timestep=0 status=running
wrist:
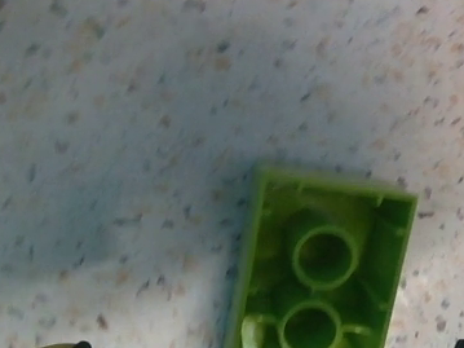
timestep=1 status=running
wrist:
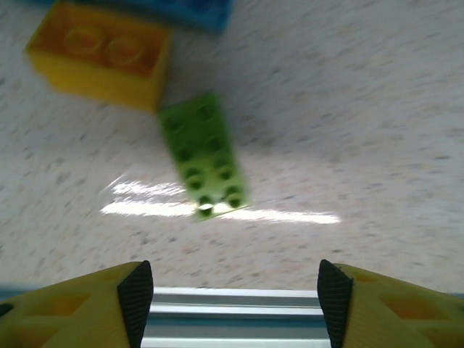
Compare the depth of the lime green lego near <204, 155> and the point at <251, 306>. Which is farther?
the point at <251, 306>
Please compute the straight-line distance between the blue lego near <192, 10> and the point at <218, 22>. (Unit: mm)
12 mm
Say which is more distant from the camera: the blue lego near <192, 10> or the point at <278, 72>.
the point at <278, 72>
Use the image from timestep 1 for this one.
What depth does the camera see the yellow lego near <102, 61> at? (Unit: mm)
111 mm
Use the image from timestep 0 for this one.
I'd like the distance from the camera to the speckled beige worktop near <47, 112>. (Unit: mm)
115 mm
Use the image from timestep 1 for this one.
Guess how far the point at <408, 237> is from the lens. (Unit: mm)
184 mm
